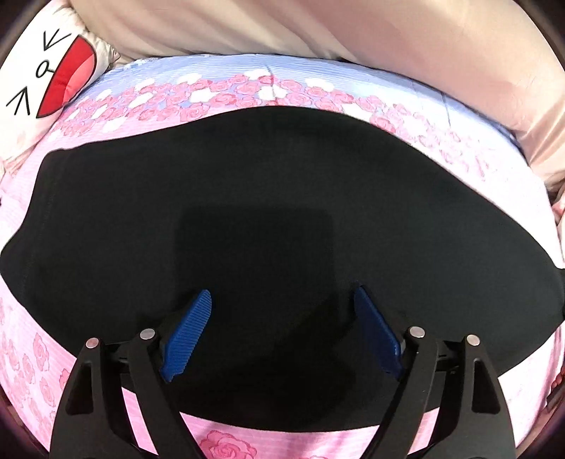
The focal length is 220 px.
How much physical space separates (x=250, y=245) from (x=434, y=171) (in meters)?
0.174

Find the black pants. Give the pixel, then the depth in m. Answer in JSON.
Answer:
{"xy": [247, 219], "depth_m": 0.131}

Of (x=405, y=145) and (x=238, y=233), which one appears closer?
(x=238, y=233)

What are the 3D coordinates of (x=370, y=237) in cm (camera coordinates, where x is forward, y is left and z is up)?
(13.4, -5.8, -0.5)

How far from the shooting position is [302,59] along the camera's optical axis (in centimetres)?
27.7

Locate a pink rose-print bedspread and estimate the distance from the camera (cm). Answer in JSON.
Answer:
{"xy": [112, 122], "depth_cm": 19.9}

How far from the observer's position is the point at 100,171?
0.137m

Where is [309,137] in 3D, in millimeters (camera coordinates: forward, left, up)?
(152, -21, 70)

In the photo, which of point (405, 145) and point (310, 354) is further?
point (405, 145)

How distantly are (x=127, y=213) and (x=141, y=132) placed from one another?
0.409ft

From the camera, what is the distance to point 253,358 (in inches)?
4.02

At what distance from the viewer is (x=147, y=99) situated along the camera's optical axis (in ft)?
0.728

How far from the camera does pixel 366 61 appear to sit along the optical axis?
25.9 centimetres

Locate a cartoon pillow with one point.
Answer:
(42, 77)

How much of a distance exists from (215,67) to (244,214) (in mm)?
289

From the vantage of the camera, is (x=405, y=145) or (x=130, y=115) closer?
(x=405, y=145)

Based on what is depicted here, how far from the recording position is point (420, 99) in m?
0.259

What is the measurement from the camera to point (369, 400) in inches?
3.65

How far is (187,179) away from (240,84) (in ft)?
0.601

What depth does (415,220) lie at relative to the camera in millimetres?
143
